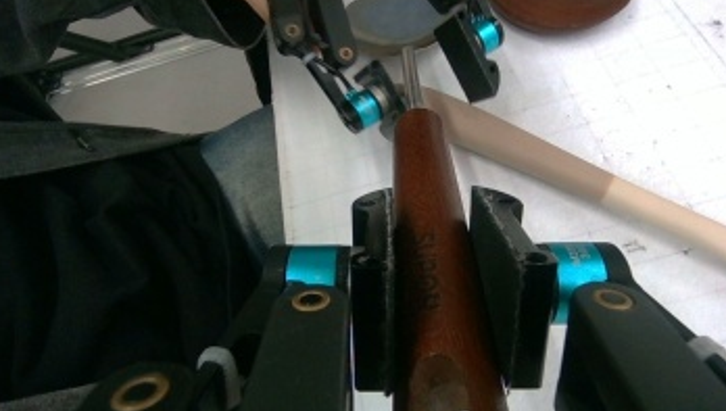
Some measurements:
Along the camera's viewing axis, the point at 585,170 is 0.201 m out.
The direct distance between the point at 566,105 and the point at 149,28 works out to 1.592 m.
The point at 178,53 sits 1.433 m from the camera.
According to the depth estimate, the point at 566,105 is 0.240 m from the camera.
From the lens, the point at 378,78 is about 0.189 m away.
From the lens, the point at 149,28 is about 1.511 m away.
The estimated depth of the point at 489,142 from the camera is 0.224 m.
